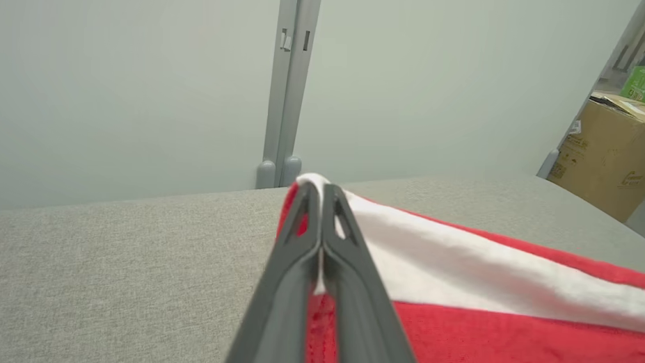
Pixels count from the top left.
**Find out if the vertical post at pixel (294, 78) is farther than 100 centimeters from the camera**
nope

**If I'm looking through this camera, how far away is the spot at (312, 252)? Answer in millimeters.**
About 78 millimeters from the camera.

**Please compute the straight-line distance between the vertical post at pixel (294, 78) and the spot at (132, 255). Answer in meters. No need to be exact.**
Just about 0.45 meters.

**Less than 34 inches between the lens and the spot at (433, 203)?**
yep

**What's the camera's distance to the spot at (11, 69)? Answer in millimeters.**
The spot at (11, 69) sits about 426 millimeters away.

